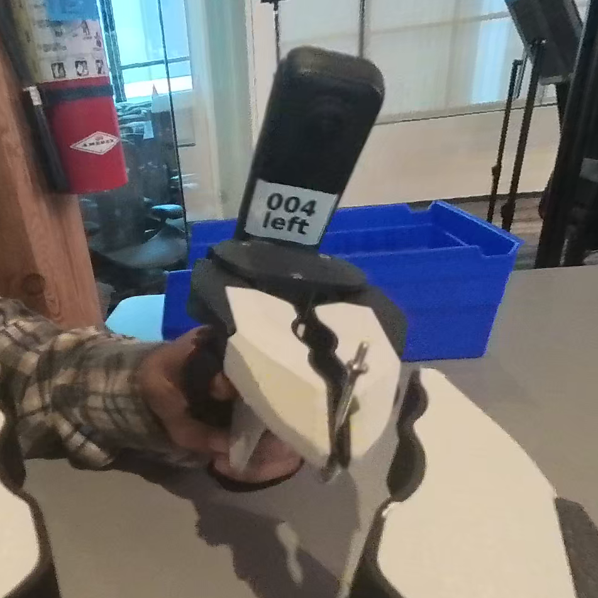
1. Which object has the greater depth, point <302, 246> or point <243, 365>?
point <302, 246>
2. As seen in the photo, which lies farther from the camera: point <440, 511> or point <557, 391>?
point <557, 391>
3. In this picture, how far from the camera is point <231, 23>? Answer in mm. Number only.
4537
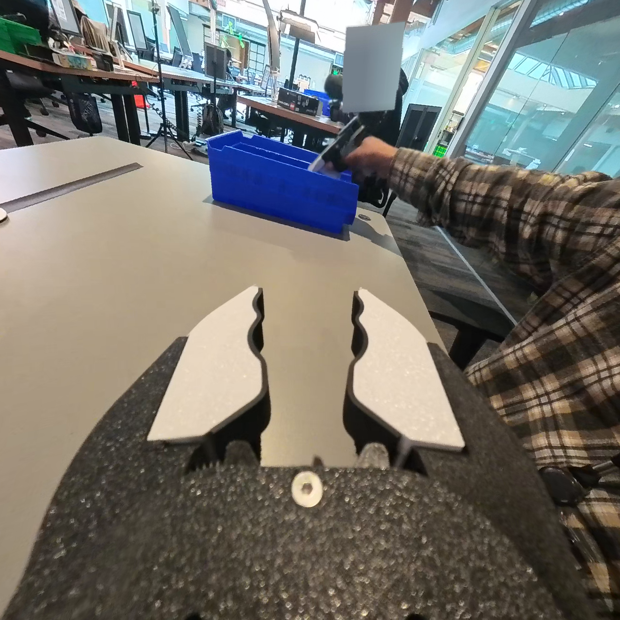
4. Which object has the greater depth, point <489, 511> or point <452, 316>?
point <452, 316>
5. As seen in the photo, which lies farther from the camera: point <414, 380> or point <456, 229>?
point <456, 229>
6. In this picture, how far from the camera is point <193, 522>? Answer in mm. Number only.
45
